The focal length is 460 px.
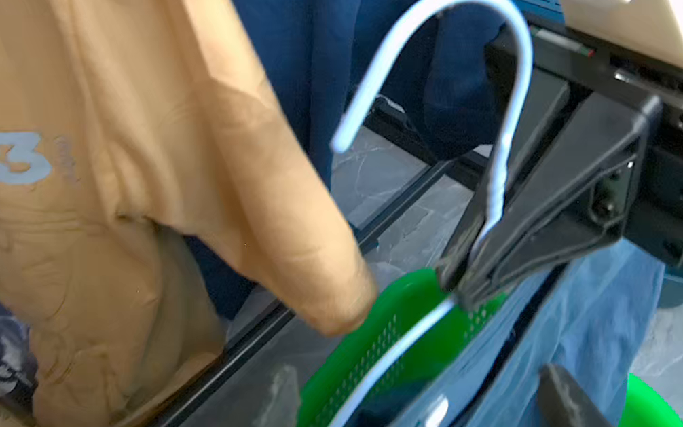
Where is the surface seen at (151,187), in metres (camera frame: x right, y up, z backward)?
(-0.080, 0.013, -0.215)

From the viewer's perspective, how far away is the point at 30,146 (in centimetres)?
23.3

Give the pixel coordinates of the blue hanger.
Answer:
(525, 59)

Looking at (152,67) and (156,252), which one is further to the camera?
(156,252)

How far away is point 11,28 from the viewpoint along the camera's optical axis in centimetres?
19.2

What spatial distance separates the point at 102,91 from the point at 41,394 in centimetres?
28.7

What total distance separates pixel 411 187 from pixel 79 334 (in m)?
0.38

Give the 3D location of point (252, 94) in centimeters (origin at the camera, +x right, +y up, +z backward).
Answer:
(-2.8, 3.7, -15.2)

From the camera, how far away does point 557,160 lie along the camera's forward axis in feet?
0.47

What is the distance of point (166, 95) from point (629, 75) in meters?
0.18

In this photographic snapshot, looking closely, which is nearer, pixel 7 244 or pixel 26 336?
pixel 7 244

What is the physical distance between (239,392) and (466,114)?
334mm

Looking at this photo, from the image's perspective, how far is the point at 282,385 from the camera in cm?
9.2

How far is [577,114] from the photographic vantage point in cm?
14.2

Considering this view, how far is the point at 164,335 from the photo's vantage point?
35.4cm

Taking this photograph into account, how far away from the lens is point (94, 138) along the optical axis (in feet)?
0.65

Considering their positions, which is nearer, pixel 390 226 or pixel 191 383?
pixel 191 383

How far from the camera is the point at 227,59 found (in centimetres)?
14.5
